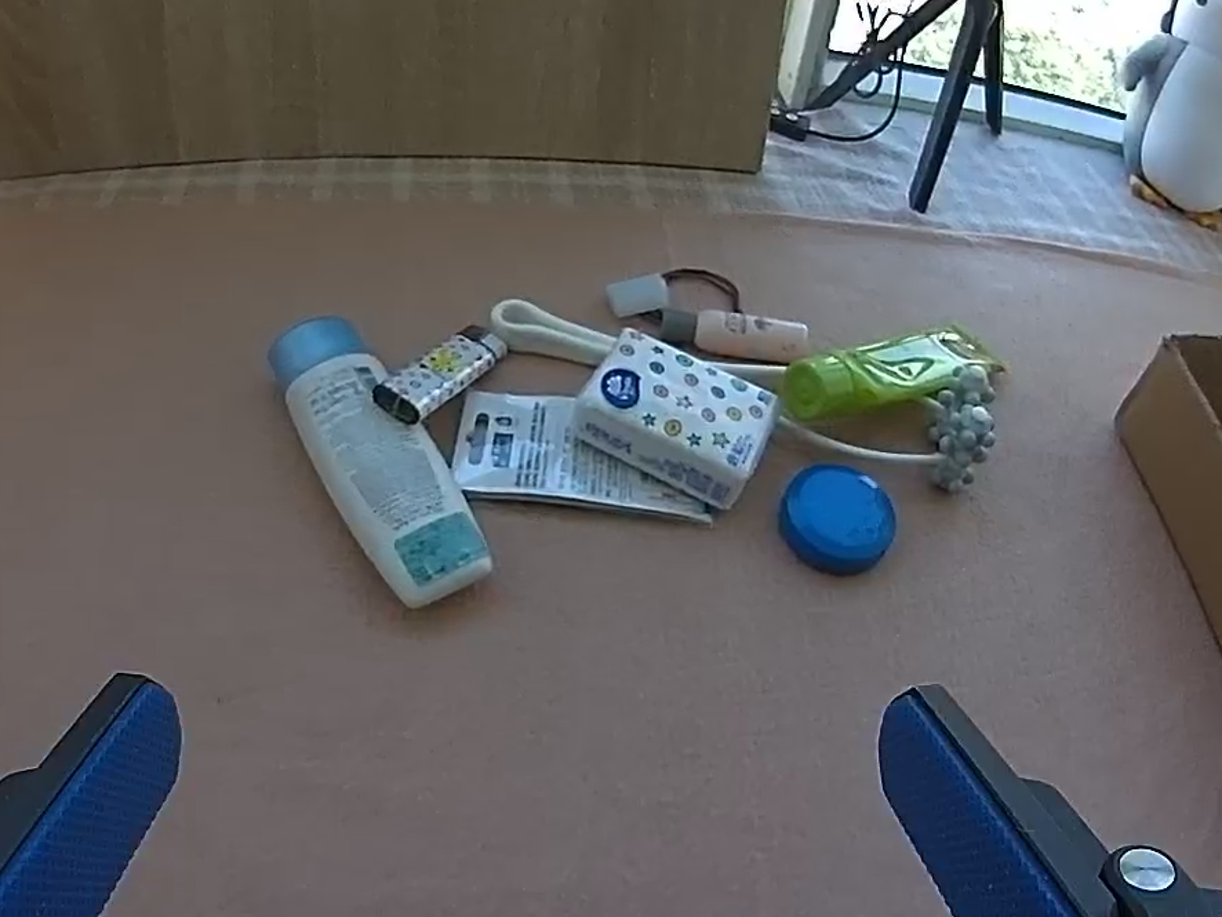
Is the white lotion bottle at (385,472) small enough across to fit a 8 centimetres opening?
Yep
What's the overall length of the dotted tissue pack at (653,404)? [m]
0.076
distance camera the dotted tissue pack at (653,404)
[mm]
337
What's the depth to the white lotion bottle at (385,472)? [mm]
321
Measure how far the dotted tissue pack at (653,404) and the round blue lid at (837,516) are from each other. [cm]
8.9
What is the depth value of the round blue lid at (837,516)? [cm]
33.1
